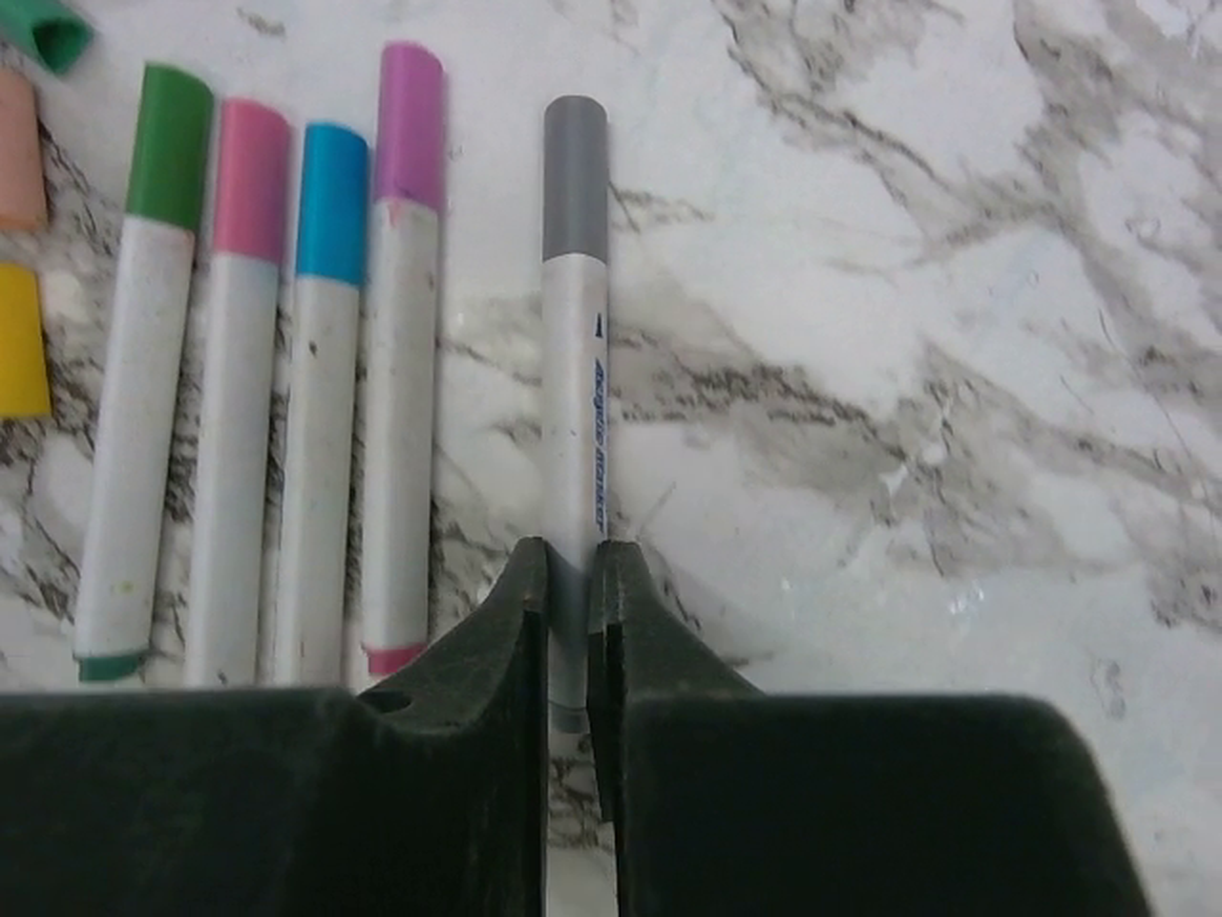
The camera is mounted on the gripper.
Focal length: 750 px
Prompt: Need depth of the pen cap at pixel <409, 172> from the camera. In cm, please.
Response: Close to 14.2 cm.

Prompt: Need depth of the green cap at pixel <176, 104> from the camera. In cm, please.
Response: Close to 14.5 cm.

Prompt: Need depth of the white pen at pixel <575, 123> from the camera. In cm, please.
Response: Close to 14.4 cm.

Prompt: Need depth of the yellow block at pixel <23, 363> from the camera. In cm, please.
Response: Close to 15.1 cm.

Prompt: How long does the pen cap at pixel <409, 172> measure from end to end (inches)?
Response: Around 1.2 in, longest side.

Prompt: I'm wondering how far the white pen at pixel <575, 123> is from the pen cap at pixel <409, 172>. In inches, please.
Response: Best guess: 1.3 in.

